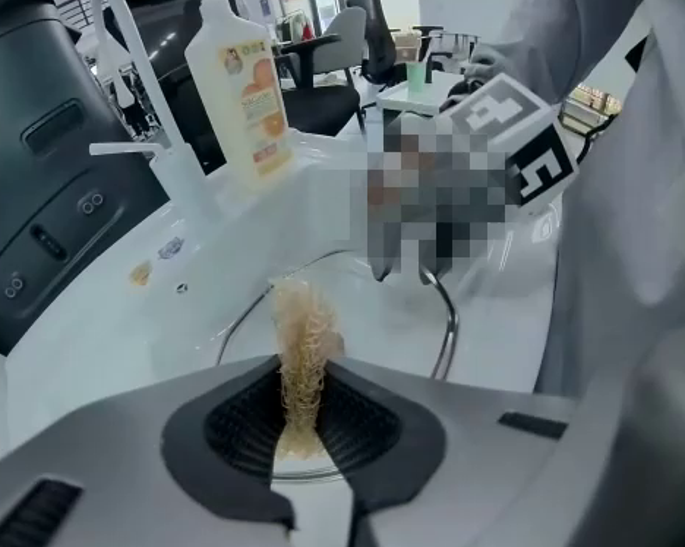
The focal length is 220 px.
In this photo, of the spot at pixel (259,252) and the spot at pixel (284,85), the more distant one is the spot at pixel (284,85).
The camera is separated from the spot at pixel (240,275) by 32.6 centimeters.
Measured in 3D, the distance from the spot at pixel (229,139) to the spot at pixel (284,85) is 91.4 centimeters.
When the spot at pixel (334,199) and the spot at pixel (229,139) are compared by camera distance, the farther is the spot at pixel (334,199).
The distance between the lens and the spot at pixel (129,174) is 29.5 centimeters.
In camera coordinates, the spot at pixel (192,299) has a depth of 26.9 centimeters.
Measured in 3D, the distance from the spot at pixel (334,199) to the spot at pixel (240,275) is 20.5 centimeters.
